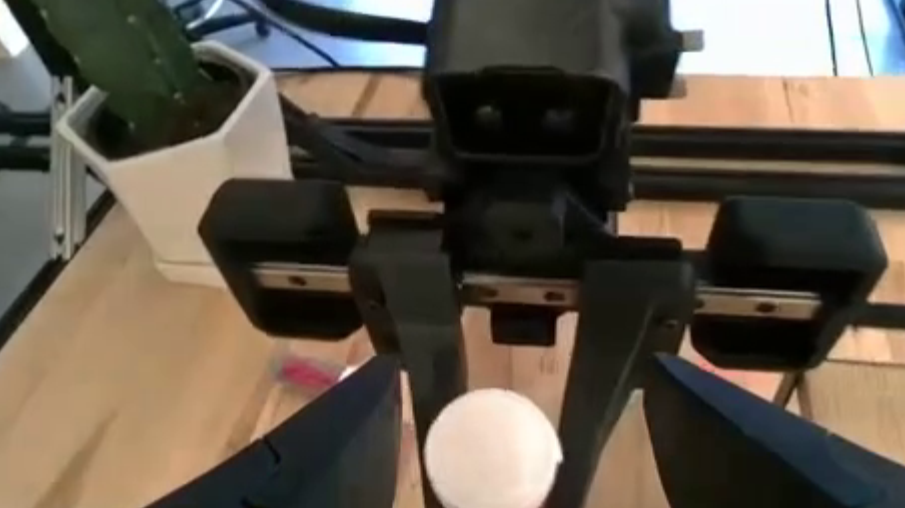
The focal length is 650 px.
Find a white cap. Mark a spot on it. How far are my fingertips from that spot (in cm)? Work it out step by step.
Where the fingertips would meet: pixel (535, 380), depth ≈ 10.9 cm
White cap: pixel (491, 447), depth ≈ 12.9 cm
Forward = object depth - fingertip depth = 12.9 - 10.9 = 2.0 cm
Right of the fingertips ≈ -0.7 cm
Down from the fingertips ≈ 1.7 cm
Total distance = sqrt(forward^2 + right^2 + down^2) = sqrt(2.0^2 + (-0.7)^2 + 1.7^2) = 2.7 cm
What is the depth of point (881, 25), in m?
2.14
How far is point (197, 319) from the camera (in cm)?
48.6
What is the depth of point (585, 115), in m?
0.17
